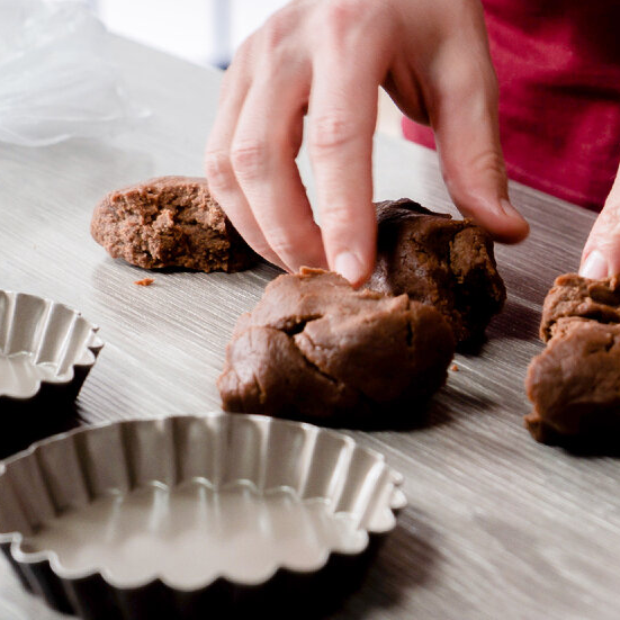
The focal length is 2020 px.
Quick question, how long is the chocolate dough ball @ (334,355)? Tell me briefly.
About 2.7 inches, I think.
